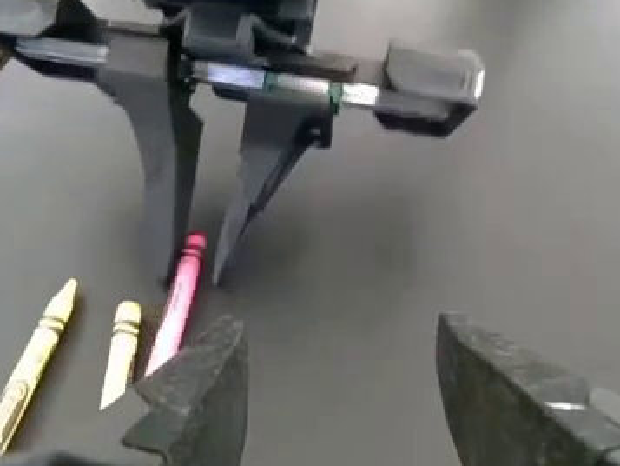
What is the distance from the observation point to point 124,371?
0.622 ft

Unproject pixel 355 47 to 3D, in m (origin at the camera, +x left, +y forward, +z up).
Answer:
(-0.027, 0.345, 0.111)

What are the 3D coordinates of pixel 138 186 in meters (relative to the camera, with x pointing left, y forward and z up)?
(0.080, 0.260, 0.021)

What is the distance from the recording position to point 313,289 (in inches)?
8.69

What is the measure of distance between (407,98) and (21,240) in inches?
6.64

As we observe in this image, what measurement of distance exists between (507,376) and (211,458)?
0.042 metres

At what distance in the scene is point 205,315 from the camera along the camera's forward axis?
21.1 centimetres

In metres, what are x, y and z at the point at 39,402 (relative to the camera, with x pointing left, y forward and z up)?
(0.092, 0.186, -0.057)

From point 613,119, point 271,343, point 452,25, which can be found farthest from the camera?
point 452,25

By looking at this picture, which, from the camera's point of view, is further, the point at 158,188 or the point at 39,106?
the point at 39,106

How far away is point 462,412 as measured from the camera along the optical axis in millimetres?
94

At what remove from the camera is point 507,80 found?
32.2 cm

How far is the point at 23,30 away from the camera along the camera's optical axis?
0.206 meters

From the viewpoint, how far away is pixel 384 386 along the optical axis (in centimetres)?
19.3

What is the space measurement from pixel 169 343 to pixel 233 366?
115 millimetres

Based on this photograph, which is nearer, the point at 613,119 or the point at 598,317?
the point at 598,317

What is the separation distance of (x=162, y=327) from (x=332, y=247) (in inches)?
3.01

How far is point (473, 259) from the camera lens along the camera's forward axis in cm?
23.2

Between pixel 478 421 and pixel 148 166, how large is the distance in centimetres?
16.2

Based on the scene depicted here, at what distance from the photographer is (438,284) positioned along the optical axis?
0.733 ft

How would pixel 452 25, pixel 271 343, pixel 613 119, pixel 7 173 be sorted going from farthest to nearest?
1. pixel 452 25
2. pixel 613 119
3. pixel 7 173
4. pixel 271 343

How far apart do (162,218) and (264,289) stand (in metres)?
0.048

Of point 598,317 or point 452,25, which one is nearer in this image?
point 598,317
